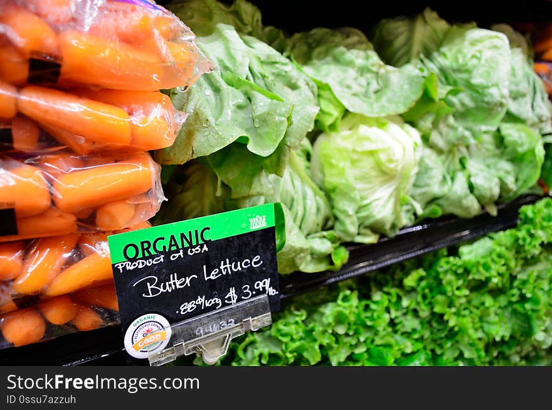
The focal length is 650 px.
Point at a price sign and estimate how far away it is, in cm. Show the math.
Location: (192, 272)
Endpoints: (119, 306), (275, 235)
Size in the image = √((275 − 119)² + (306 − 235)²) = 171 px
True size ≈ 10.1 cm
Distance from the camera = focal length × true size ÷ size in the image = 650 × 10.1 ÷ 171 = 38.4 cm
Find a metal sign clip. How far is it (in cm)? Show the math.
Location: (214, 331)
Endpoints: (148, 360), (269, 306)
Size in the image = √((269 − 148)² + (360 − 306)²) = 133 px
True size ≈ 8.2 cm
Distance from the camera = focal length × true size ÷ size in the image = 650 × 8.2 ÷ 133 = 40.1 cm
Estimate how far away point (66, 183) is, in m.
0.327
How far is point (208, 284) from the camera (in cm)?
39.5
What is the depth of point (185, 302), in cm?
38.8
